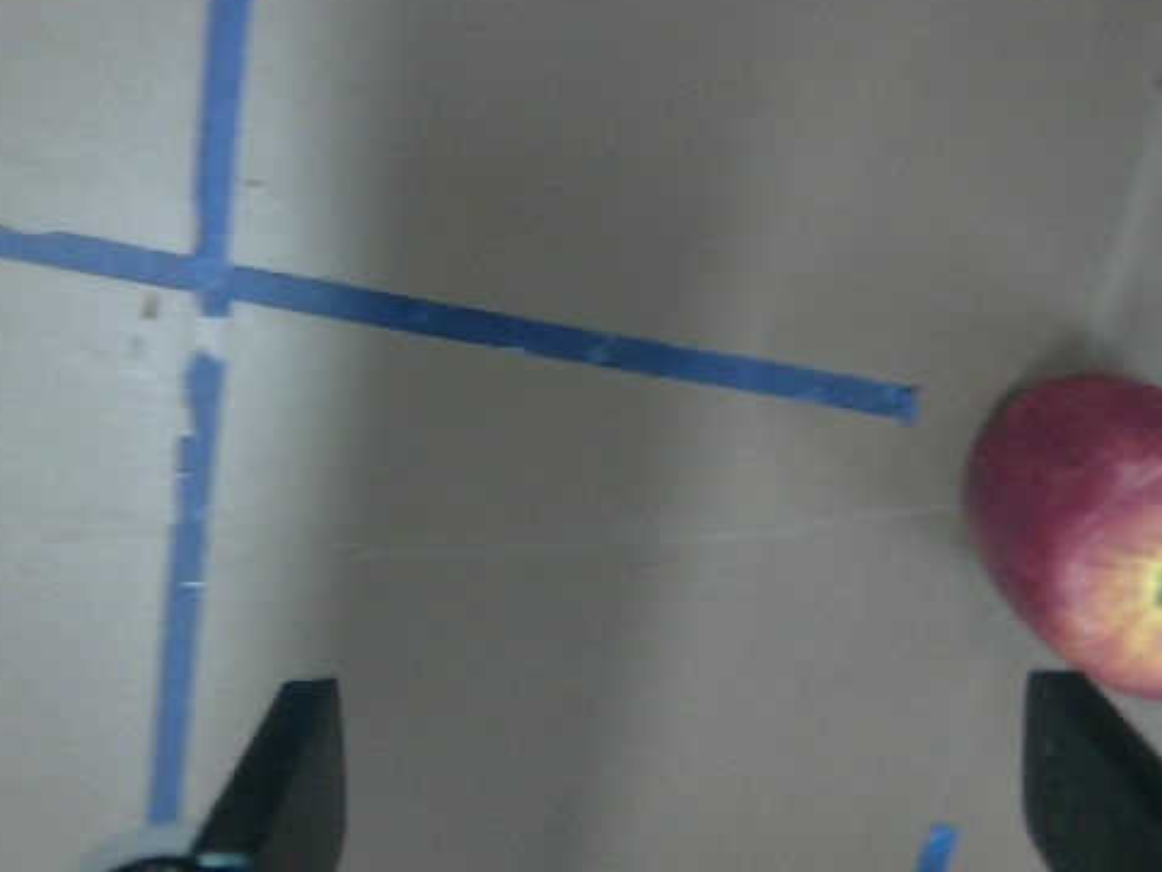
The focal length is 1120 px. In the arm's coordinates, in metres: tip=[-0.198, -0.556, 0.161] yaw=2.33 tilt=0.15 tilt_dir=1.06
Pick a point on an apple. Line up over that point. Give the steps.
Apple: pixel (1143, 539)
Spot straight below the gripper: (609, 349)
Gap right in the picture ≈ 0.130 m
Gap up in the picture ≈ -0.036 m
Picture right, in the arm's axes = (cos(yaw), sin(yaw)) = (cos(2.33), sin(2.33)) = (-0.688, 0.725)
Picture up, in the arm's axes = (-sin(yaw), cos(yaw)) = (-0.725, -0.688)
Move = gap right * picture right + gap up * picture up = 0.130 * (-0.688, 0.725) + (-0.036) * (-0.725, -0.688) = (-0.063, 0.119) m
New position = tip + move = (-0.198, -0.556) + (-0.063, 0.119) = (-0.261, -0.437) m
Length of the move = sqrt((-0.063)^2 + 0.119^2) = 0.135 m
Lined up before the move (within 0.02 m)? 0.135 >= 0.02, so no
